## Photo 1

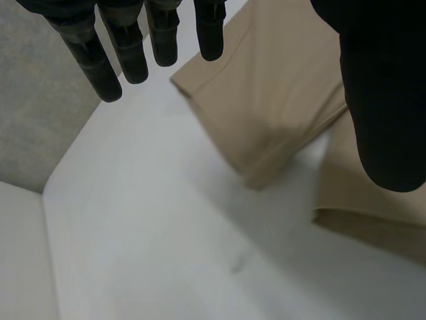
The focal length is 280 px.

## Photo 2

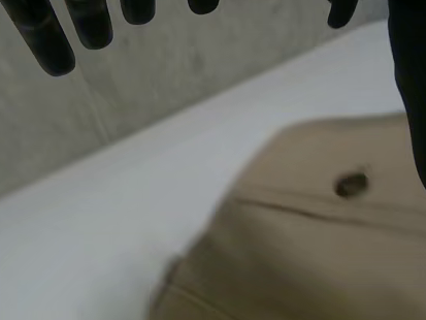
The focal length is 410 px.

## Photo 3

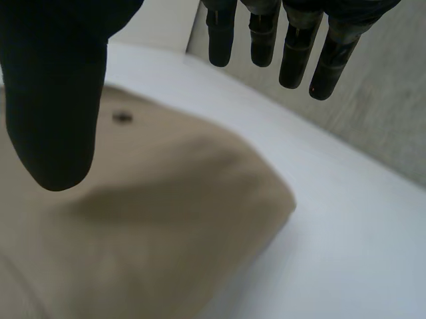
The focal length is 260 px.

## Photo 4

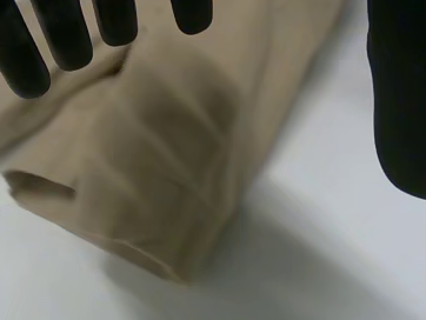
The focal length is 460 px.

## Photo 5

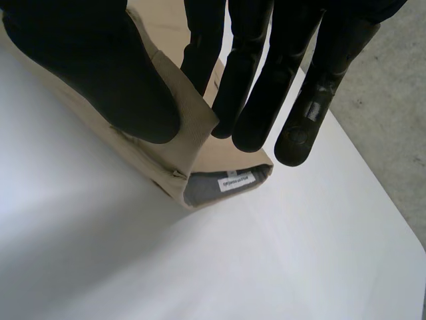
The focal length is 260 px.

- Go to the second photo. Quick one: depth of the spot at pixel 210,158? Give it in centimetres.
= 54.6
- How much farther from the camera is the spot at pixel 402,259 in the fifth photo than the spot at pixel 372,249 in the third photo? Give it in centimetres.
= 31.3
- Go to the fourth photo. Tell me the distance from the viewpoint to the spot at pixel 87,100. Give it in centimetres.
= 33.5
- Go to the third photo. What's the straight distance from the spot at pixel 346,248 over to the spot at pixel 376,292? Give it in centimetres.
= 4.8
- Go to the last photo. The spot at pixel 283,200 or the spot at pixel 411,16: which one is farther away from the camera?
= spot at pixel 411,16
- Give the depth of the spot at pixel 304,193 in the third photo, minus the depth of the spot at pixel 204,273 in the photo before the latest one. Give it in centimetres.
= 11.5
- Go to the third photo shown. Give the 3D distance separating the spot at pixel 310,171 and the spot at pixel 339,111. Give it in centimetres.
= 29.5
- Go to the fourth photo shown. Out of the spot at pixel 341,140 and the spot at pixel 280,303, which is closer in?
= spot at pixel 280,303
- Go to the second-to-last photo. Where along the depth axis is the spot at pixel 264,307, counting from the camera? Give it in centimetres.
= 21.0
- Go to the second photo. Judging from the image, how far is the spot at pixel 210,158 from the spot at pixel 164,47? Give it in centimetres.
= 27.8
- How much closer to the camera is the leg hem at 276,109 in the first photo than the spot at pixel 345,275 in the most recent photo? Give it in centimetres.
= 13.9
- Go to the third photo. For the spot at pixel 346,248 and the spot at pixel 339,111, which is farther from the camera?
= spot at pixel 339,111
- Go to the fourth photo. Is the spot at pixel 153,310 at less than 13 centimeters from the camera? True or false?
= false
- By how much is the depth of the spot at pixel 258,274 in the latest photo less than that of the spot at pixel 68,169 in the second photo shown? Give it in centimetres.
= 33.5
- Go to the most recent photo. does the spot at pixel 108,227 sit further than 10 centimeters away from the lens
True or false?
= true
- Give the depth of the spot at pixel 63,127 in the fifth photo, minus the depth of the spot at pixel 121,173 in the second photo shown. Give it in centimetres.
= -29.4
